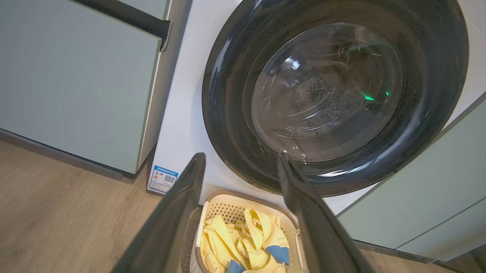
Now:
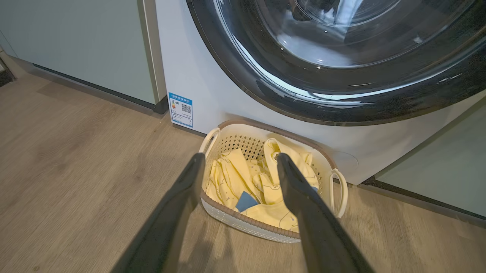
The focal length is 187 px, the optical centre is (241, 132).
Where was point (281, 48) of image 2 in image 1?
[267, 145]
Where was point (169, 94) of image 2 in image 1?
[155, 166]
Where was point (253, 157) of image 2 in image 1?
[231, 221]
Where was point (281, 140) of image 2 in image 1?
[256, 206]
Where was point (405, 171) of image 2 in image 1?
[343, 222]
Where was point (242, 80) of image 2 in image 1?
[236, 167]
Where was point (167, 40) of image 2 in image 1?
[170, 129]
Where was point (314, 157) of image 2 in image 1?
[281, 219]
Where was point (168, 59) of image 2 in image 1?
[165, 142]
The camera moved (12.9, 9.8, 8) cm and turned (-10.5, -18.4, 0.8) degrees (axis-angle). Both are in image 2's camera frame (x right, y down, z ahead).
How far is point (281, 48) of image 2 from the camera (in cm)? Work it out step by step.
Same point in image 1: (267, 145)
Lens distortion: small
Without the rotation = (267, 145) rotated by (10.5, 18.4, -0.8) degrees = (334, 109)
Shift in y = 109 - 48 = 61 px
Pixels from centre = 109 - 132 = -23 px
Depth = (focal length · move down - pixels from centre · move ahead) / shift = (187 · 9.8 - (-23) · 8) / 61 = (1832.6 - (-184)) / 61 = 2016.6 / 61 = 33.1 cm
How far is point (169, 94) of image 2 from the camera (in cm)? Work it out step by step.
Same point in image 1: (155, 166)
Lens distortion: small
Without the rotation = (155, 166) rotated by (10.5, 18.4, -0.8) degrees = (221, 130)
Shift in x = 221 - 169 = 52 px
Pixels from centre = 221 - 241 = -20 px
Depth = (focal length · move right - pixels from centre · move ahead) / shift = (187 · 12.9 - (-20) · 8) / 52 = (2412.3 - (-160)) / 52 = 2572.3 / 52 = 49.5 cm
